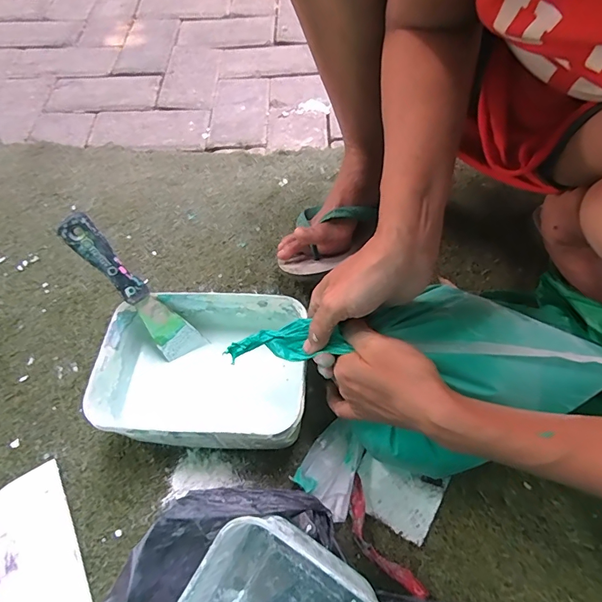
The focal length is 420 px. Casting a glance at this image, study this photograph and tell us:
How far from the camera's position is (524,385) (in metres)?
0.336

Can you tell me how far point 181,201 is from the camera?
2.025ft

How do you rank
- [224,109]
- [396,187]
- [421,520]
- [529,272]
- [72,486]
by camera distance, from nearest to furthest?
1. [396,187]
2. [421,520]
3. [72,486]
4. [529,272]
5. [224,109]

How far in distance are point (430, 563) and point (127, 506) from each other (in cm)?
28.4

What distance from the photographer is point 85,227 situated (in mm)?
381

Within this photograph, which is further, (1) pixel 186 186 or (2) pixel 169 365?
(1) pixel 186 186

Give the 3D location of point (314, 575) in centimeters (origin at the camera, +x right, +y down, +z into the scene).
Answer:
(0.8, 17.8, 27.4)

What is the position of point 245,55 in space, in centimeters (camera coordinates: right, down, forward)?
(-11.3, -50.1, 86.5)

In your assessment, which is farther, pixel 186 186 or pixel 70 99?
pixel 70 99

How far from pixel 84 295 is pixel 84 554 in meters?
0.294

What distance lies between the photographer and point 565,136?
1.200 feet

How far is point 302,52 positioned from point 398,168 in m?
0.658

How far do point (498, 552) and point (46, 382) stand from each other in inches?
19.40

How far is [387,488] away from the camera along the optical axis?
0.400 meters

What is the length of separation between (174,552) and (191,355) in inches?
7.89

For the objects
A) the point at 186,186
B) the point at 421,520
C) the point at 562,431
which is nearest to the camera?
the point at 562,431

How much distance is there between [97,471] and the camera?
42.6 cm

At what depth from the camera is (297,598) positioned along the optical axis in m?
0.278

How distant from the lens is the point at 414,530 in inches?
14.97

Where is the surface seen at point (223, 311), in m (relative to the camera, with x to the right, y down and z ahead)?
(-0.082, 0.012, 0.449)

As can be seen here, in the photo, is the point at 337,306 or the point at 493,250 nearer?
the point at 337,306

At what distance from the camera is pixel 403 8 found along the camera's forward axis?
324 millimetres

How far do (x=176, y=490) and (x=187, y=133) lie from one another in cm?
57.3
